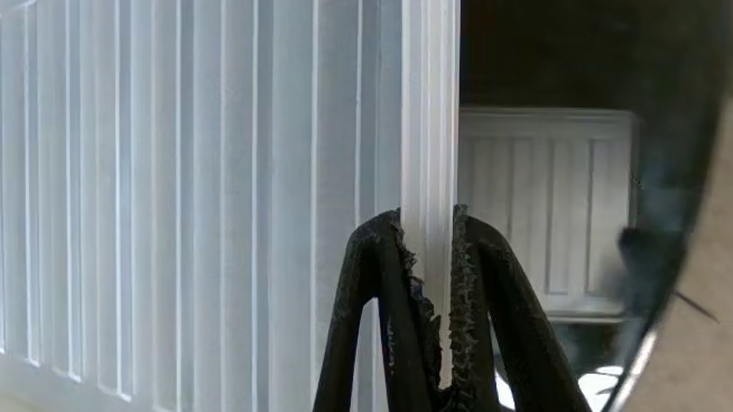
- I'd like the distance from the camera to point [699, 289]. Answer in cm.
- ~71.4 cm
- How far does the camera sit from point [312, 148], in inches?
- ~6.8 in
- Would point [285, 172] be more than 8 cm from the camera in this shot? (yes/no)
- Yes
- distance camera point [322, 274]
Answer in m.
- ~0.169 m
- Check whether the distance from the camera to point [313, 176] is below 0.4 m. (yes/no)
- Yes
